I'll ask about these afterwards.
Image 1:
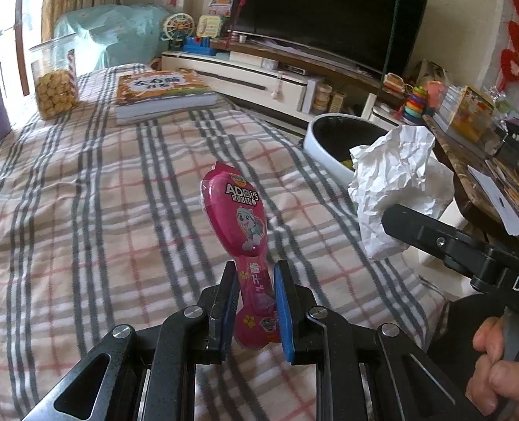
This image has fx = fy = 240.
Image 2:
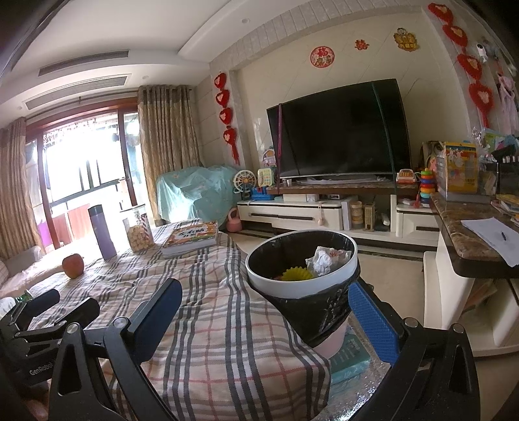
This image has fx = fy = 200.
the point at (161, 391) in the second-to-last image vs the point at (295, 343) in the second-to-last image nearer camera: The point at (161, 391) in the second-to-last image.
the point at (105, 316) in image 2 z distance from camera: 25.7 centimeters.
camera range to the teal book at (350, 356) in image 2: 33.0 centimeters.
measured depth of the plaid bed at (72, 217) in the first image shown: 16.8 centimeters.
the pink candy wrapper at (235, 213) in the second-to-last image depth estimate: 12.1 centimeters.
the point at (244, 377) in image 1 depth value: 11.9 centimeters.
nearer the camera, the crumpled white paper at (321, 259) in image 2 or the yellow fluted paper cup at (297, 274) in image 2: The crumpled white paper.
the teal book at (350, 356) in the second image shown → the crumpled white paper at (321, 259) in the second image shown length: 24.9 centimeters.
